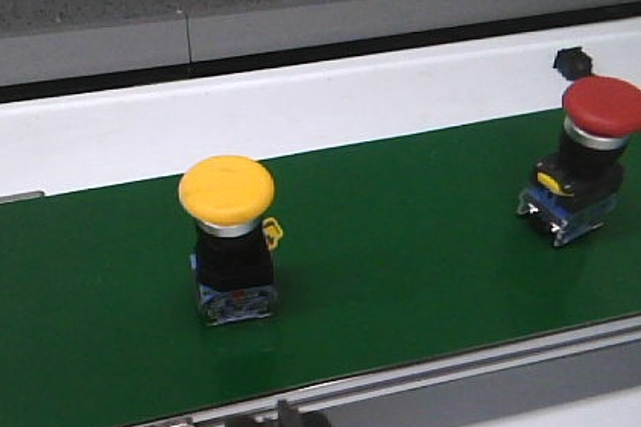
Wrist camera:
Horizontal move in the image needed to bring the red button at (609, 107) to the yellow button at (225, 190): left.
The green conveyor belt at (46, 322), as compared with the yellow button at (225, 190), is found further to the left in the image.
the on-screen vertical direction for getting the green conveyor belt at (46, 322) to the red button at (609, 107) is up
Toward the yellow button at (225, 190), the red button at (609, 107) must move in the image in this vertical direction: down.
